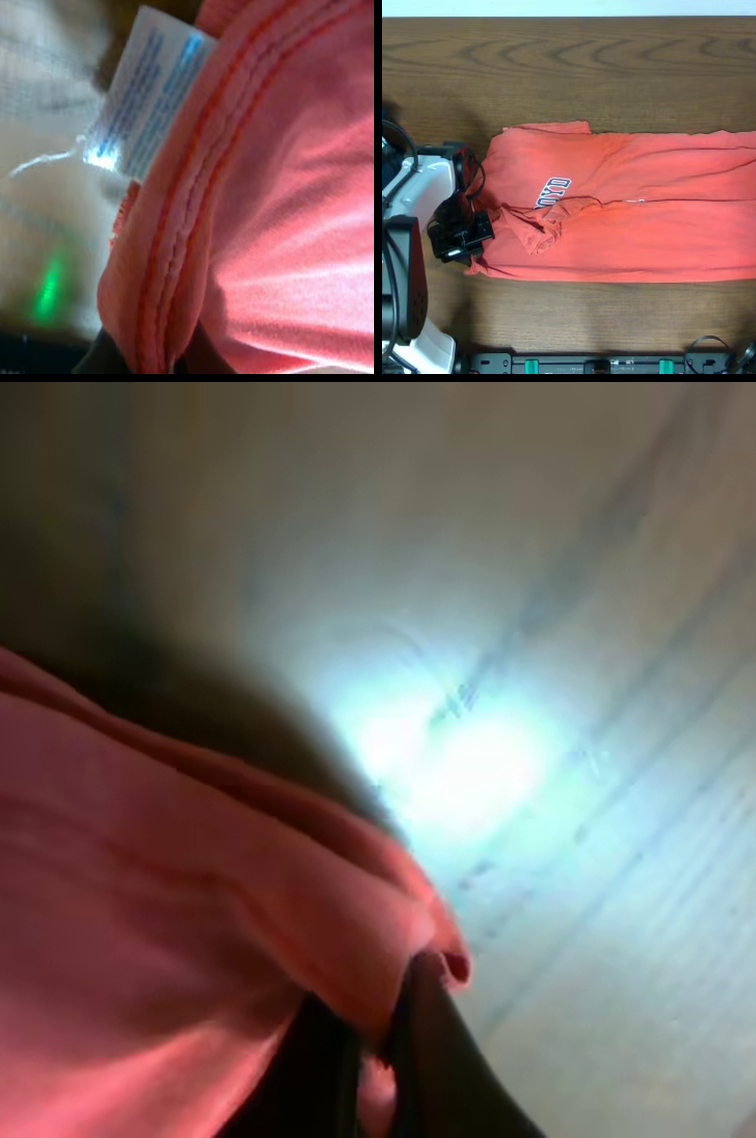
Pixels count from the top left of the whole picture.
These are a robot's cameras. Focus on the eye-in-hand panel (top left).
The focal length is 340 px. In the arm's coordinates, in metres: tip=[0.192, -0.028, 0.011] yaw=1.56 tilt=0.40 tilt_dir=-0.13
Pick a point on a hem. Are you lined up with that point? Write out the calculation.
Hem: pixel (170, 239)
Going straight down, the gripper lands at: (153, 230)
Offset right in the picture ≈ 0.005 m
Offset up in the picture ≈ 0.031 m (as if seen from straight overhead; perspective puts the point's pixel below the landing spot)
Picture right, in the arm's axes = (cos(yaw), sin(yaw)) = (cos(1.56), sin(1.56)) = (0.011, 1.000)
Picture up, in the arm's axes = (-sin(yaw), cos(yaw)) = (-1.000, 0.011)
Move = offset right * picture right + offset up * picture up = 0.005 * (0.011, 1.000) + 0.031 * (-1.000, 0.011) = (-0.031, 0.005) m
Target = tip + move = (0.192, -0.028) + (-0.031, 0.005) = (0.161, -0.023) m
Distance to move = sqrt((-0.031)^2 + 0.005^2) = 0.031 m
Lined up (within 0.02 m)? 0.031 >= 0.02, so no
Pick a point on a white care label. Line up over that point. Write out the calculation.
White care label: pixel (144, 93)
Going straight down, the gripper lands at: (153, 230)
Offset right in the picture ≈ -0.003 m
Offset up in the picture ≈ 0.054 m
Picture right, in the arm's axes = (cos(yaw), sin(yaw)) = (cos(1.56), sin(1.56)) = (0.011, 1.000)
Picture up, in the arm's axes = (-sin(yaw), cos(yaw)) = (-1.000, 0.011)
Move = offset right * picture right + offset up * picture up = -0.003 * (0.011, 1.000) + 0.054 * (-1.000, 0.011) = (-0.054, -0.002) m
Target = tip + move = (0.192, -0.028) + (-0.054, -0.002) = (0.138, -0.030) m
Distance to move = sqrt((-0.054)^2 + (-0.002)^2) = 0.054 m
Already lined up (within 0.02 m)? 0.054 >= 0.02, so no
